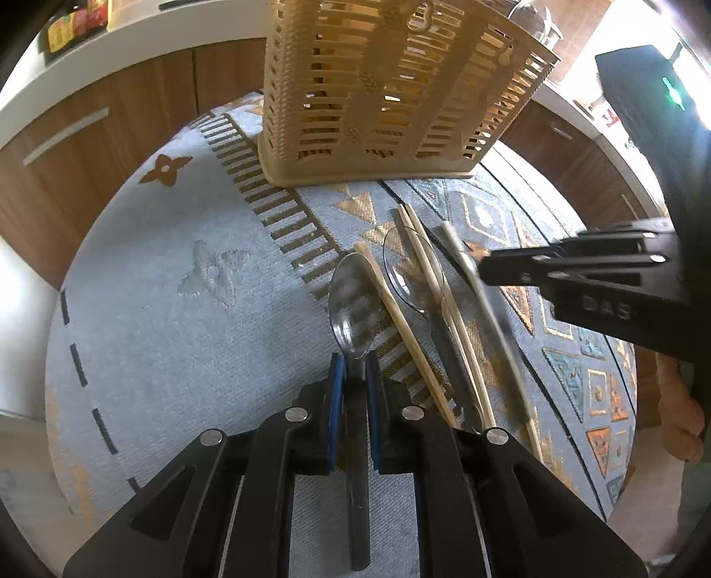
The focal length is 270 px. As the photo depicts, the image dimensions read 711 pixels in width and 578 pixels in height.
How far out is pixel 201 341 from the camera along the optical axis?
0.117 meters

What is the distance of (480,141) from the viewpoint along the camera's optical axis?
177 mm

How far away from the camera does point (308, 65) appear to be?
0.091 m

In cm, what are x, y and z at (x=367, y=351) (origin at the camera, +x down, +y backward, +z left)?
(2.8, -13.4, -0.6)

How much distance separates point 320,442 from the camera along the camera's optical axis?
0.071m

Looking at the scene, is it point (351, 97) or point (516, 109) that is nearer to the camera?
point (351, 97)

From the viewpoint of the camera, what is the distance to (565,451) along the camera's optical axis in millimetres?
139

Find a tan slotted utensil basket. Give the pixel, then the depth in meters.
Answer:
(391, 89), 0.115 meters

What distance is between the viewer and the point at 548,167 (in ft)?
2.069

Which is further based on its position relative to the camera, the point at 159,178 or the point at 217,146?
the point at 217,146

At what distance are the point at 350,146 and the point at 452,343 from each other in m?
0.133

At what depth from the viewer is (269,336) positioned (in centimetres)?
12.7

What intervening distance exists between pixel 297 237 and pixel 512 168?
0.883ft

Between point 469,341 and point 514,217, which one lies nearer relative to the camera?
point 469,341

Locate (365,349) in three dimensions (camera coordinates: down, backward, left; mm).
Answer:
(27, -133, -5)

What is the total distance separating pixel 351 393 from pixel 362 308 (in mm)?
45

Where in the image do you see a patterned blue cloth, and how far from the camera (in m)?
(177, 266), 0.127 m

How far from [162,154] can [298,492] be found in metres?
0.241

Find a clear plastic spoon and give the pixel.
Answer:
(355,306)

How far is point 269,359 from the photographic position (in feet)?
0.401
